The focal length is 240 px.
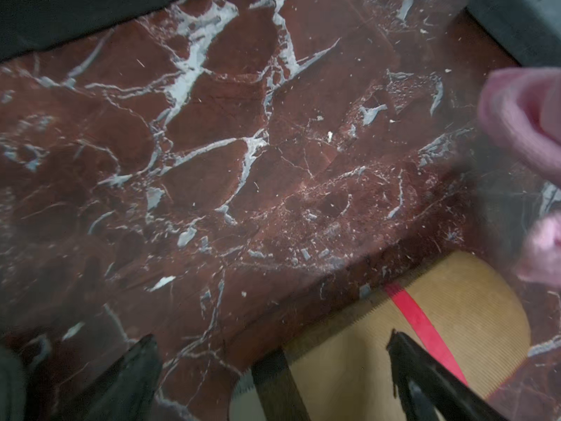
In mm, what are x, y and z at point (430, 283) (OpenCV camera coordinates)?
(77, 35, 123)

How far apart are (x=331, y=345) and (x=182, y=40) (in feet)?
0.700

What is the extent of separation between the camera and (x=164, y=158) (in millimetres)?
154

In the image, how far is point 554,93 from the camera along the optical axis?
124 millimetres

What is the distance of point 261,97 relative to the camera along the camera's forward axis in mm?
174

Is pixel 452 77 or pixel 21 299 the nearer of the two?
pixel 21 299

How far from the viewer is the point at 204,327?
0.442 ft

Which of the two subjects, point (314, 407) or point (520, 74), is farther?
point (520, 74)

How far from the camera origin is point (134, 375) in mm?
77

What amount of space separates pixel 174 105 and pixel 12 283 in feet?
0.444

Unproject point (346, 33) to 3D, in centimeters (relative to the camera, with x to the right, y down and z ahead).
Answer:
(5.5, -13.9, 19.8)

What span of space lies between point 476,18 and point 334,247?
0.243m

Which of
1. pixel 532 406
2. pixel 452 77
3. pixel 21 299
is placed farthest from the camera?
pixel 452 77

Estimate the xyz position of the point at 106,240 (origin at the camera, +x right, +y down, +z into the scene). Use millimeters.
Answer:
(-104, 17, 138)

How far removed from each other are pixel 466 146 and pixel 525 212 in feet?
0.201

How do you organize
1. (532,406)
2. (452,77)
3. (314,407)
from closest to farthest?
(314,407) < (532,406) < (452,77)

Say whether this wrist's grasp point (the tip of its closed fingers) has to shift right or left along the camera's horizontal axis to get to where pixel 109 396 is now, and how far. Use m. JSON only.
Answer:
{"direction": "left", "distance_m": 0.046}

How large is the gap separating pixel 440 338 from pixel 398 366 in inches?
1.41

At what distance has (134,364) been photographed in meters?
0.077

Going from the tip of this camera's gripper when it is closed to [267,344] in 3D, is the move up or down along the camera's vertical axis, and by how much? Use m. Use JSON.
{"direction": "down", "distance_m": 0.023}

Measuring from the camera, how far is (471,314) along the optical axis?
116 mm

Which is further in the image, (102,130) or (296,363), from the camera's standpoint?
(102,130)

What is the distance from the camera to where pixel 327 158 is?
16.9 cm

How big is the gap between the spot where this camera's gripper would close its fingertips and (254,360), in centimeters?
5.1

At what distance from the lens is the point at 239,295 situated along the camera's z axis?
141 mm

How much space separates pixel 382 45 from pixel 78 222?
0.838ft

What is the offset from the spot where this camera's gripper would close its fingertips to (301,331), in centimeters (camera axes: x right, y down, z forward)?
(1.4, 1.7, 4.5)
